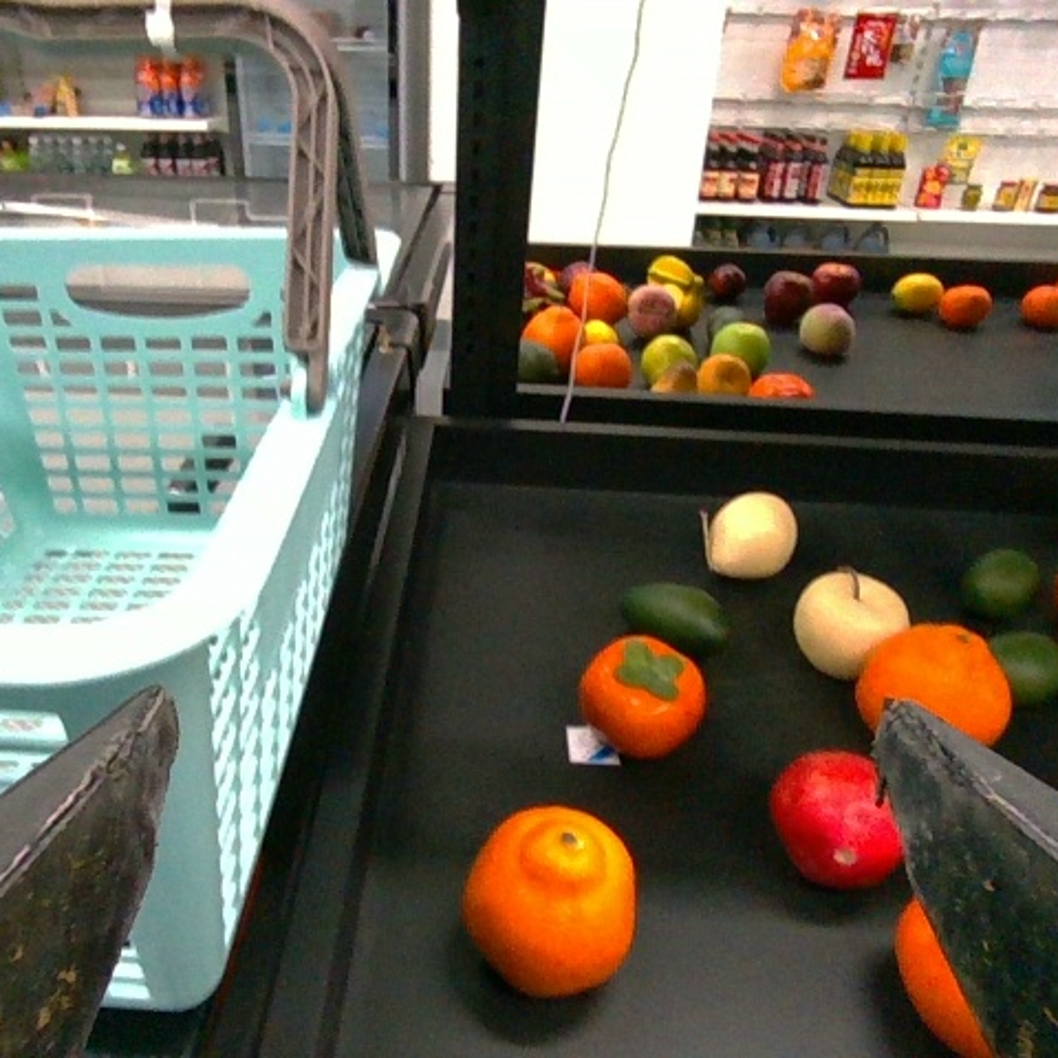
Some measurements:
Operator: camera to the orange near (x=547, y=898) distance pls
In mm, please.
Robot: approx. 457 mm
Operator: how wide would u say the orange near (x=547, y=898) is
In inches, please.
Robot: approx. 3.7 in
